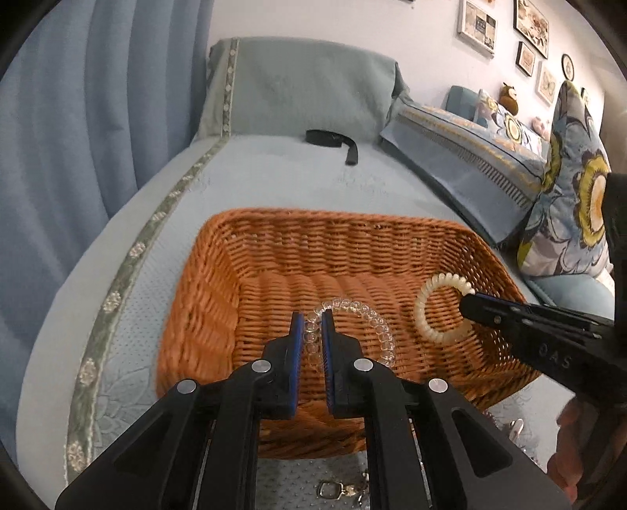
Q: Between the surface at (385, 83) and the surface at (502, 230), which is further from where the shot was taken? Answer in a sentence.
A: Checking the surface at (502, 230) against the surface at (385, 83), the farther from the camera turns out to be the surface at (385, 83).
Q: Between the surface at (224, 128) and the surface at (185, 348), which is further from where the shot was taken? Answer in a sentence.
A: Checking the surface at (185, 348) against the surface at (224, 128), the farther from the camera turns out to be the surface at (224, 128).
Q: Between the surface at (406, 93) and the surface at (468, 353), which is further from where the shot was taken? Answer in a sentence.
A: Checking the surface at (468, 353) against the surface at (406, 93), the farther from the camera turns out to be the surface at (406, 93).
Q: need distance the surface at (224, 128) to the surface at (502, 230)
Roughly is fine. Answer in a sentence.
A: A string stretched from the surface at (224, 128) to the surface at (502, 230) would measure 946 mm.
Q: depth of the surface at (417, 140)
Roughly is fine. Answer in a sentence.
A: As far as I can tell, the surface at (417, 140) is 691 mm from the camera.
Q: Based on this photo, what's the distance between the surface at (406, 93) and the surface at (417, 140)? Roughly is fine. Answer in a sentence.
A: The surface at (406, 93) and the surface at (417, 140) sit about 388 mm from each other.
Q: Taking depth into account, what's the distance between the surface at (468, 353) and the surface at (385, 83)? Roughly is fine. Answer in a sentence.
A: As the crow flies, the surface at (468, 353) to the surface at (385, 83) is 1059 mm.
